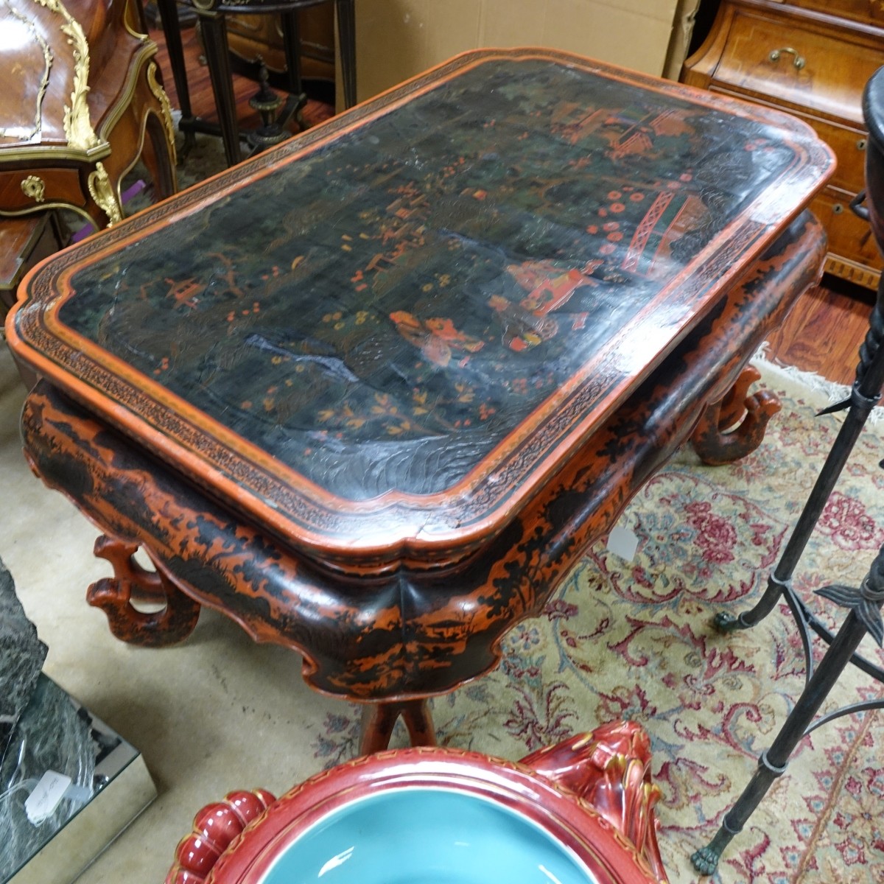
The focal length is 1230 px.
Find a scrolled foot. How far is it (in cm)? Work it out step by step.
Position in the image: (141, 591)
Edges: (94, 551), (182, 640)
Size in pixels = sqrt((182 - 94)^2 + (640 - 551)^2) = 125 px
True size: about 16.5 cm
Depth = focal length * true size / size in pixels = 1230 * 16.5 / 125 = 162.4 cm
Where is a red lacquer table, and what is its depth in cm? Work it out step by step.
Position in the image: (415, 359)
Edges: (93, 520), (830, 155)
Size in pixels = sqrt((830 - 93)^2 + (520 - 155)^2) = 822 px
True size: about 93.4 cm
Depth = focal length * true size / size in pixels = 1230 * 93.4 / 822 = 139.8 cm
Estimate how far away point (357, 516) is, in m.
1.25
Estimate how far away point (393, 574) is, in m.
1.27
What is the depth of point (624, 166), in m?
1.61
